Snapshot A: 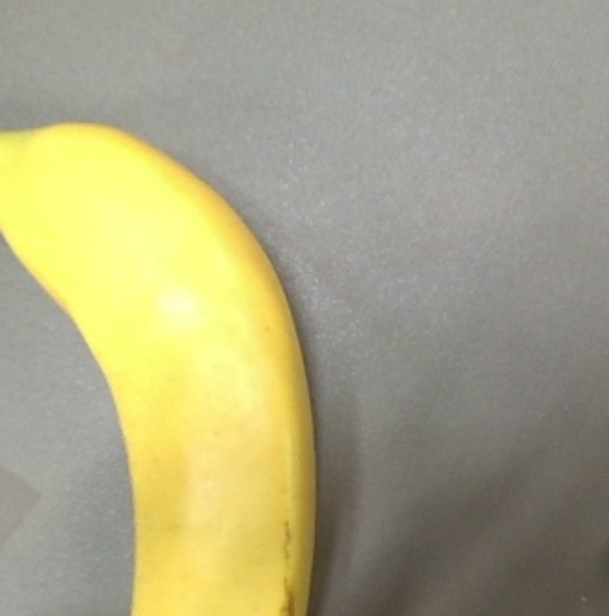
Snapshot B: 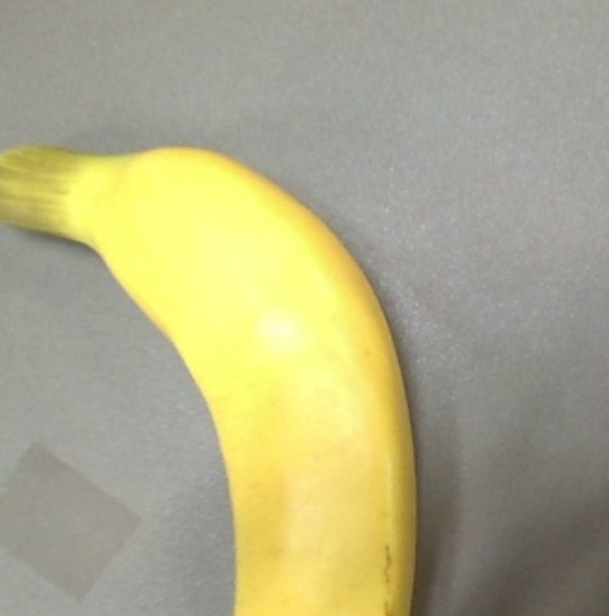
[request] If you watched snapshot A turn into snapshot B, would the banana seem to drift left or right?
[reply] right
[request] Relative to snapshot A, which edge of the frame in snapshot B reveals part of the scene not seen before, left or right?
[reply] left
